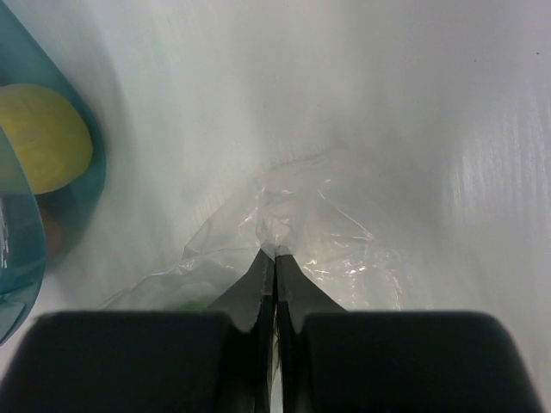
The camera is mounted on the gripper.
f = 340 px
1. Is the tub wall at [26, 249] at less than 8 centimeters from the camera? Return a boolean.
false
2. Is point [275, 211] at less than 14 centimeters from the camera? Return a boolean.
false
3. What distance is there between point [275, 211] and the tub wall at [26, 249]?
11.9 centimeters
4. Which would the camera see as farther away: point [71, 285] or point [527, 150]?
point [71, 285]
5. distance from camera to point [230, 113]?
17.7 centimeters
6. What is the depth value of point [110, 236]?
23.8 centimeters
